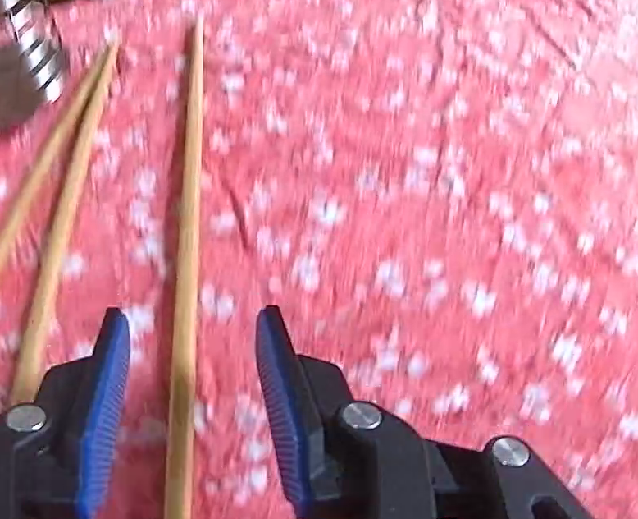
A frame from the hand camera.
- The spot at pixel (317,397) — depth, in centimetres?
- ~9.1 cm
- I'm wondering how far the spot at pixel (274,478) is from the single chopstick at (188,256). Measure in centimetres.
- ~7.8 cm
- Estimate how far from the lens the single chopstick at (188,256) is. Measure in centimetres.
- ~16.4 cm
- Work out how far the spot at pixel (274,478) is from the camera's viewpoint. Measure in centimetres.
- ~12.7 cm
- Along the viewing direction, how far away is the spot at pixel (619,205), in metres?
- ~0.189 m
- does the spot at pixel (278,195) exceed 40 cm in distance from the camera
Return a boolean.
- false
